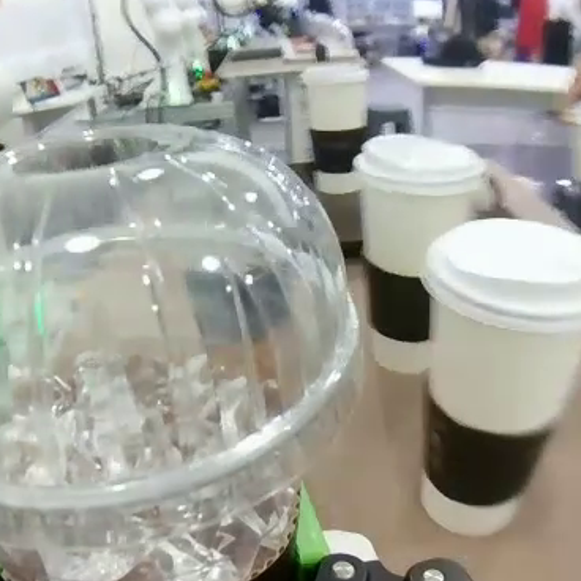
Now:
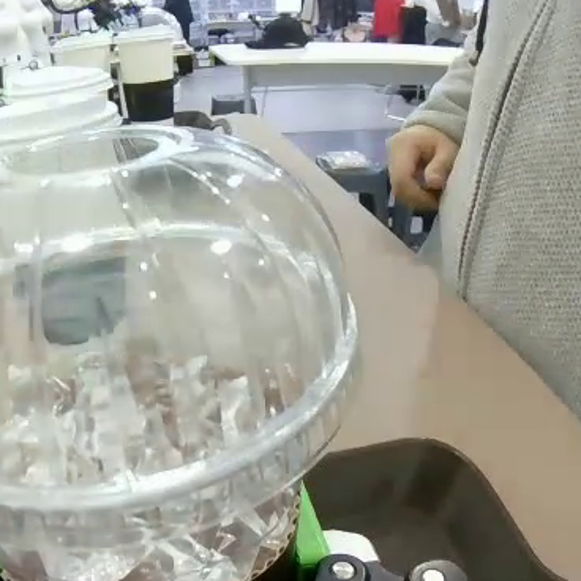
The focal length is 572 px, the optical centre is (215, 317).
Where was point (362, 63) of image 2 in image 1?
[542, 90]
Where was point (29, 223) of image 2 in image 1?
moved
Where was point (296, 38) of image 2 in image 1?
[471, 58]
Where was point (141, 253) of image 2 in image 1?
moved
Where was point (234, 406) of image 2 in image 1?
moved
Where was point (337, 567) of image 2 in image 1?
on the gripper
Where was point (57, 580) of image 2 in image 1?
on the gripper
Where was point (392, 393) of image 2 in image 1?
out of view
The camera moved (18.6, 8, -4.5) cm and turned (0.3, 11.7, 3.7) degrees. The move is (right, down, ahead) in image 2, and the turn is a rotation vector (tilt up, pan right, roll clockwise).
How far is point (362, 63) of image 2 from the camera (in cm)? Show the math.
Same point in image 1: (542, 90)
Lens distortion: too large to triangulate
Depth ≈ 182.9 cm
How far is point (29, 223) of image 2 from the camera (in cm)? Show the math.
Same point in image 1: it moved, so can't triangulate
Depth ≈ 9.1 cm
